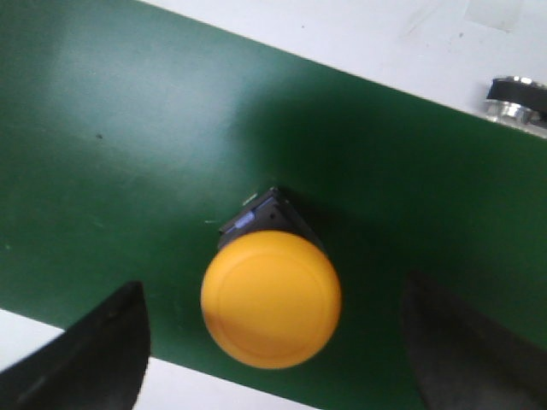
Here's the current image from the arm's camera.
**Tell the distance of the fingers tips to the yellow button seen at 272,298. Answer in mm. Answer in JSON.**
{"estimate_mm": 7}

